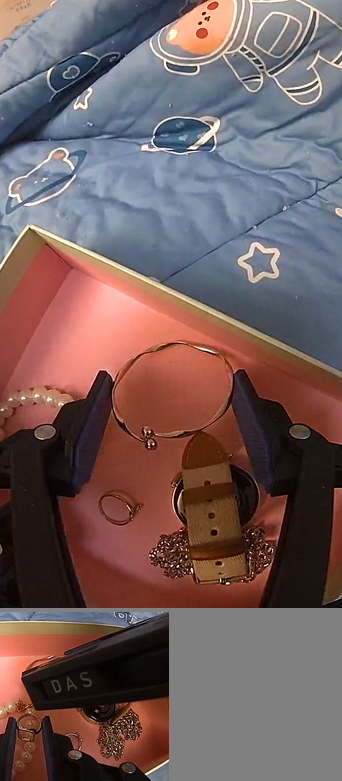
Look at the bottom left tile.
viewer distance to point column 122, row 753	6.7 inches
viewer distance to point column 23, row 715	5.7 inches
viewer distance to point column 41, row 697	3.2 inches
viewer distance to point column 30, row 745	5.4 inches
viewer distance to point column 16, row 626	5.6 inches
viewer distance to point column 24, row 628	5.8 inches
